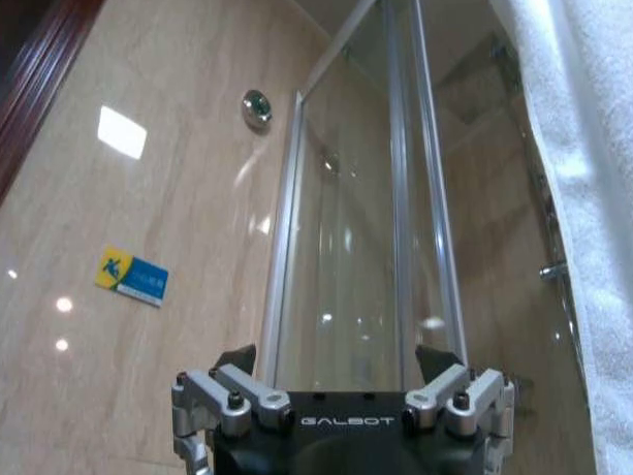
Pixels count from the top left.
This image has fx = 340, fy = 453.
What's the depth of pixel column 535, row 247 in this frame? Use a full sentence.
The range from the camera to pixel column 535, row 247 is 1134 mm.
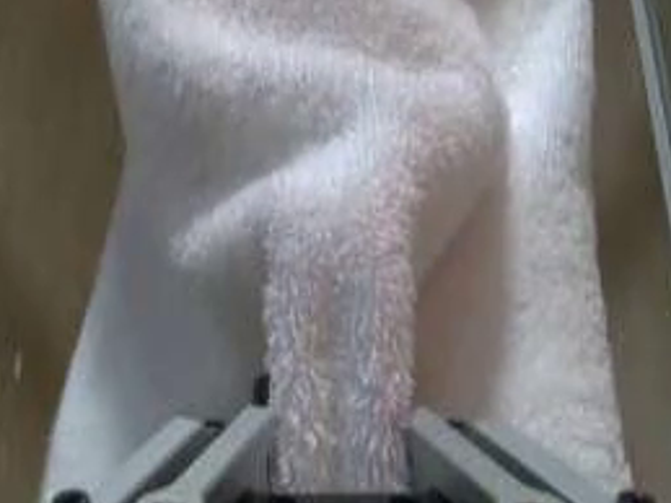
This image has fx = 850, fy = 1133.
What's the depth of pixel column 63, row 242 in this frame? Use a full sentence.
The range from the camera to pixel column 63, row 242 is 1140 mm.
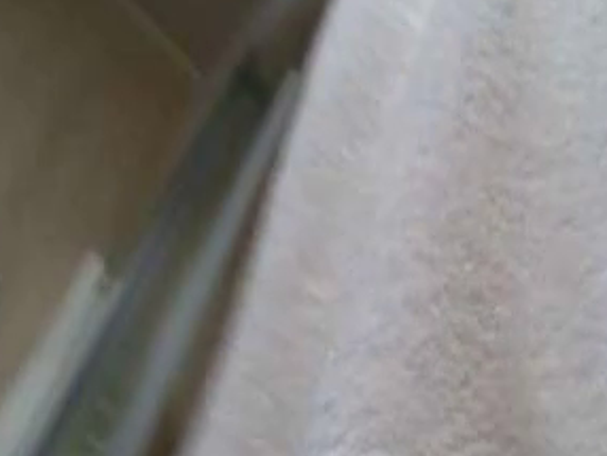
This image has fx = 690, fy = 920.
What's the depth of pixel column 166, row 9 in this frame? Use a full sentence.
The range from the camera to pixel column 166, row 9 is 1152 mm.
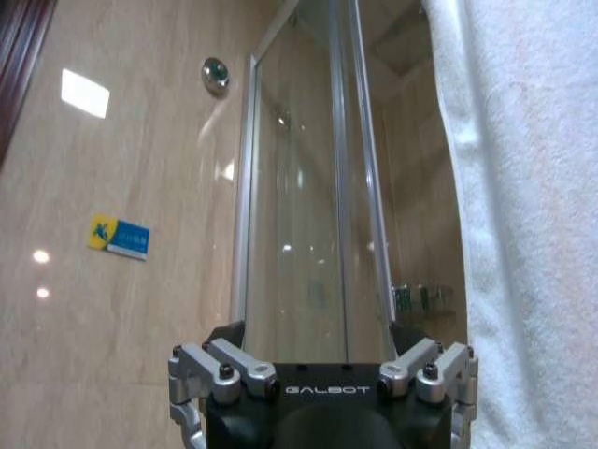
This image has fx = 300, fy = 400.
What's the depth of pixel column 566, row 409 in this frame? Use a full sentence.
The range from the camera to pixel column 566, row 409 is 295 mm.
